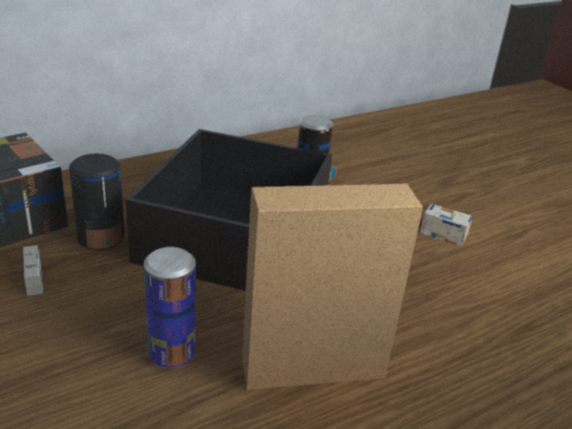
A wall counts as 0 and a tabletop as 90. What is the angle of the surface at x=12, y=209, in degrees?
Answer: 0 degrees
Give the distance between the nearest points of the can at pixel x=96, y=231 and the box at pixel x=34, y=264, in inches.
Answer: 2.3 inches
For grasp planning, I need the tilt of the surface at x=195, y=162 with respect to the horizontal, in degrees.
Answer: 90 degrees
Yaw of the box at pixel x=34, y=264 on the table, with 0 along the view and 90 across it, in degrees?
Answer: 23 degrees
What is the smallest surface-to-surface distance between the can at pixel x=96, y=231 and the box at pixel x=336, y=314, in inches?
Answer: 11.1 inches
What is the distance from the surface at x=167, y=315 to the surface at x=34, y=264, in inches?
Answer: 9.6 inches
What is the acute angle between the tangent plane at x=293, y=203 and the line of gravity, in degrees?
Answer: 90 degrees
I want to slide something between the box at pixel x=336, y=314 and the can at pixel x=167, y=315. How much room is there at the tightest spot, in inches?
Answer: 2.1 inches
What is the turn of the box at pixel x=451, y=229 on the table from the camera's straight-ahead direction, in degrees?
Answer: 65 degrees
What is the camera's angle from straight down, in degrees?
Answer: 58 degrees
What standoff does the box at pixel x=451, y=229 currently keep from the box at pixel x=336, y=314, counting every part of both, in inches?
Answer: 11.3 inches
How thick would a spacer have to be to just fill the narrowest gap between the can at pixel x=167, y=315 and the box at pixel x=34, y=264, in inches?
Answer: 6.8 inches
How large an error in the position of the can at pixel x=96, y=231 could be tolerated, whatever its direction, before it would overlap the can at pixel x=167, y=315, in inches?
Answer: 7.9 inches
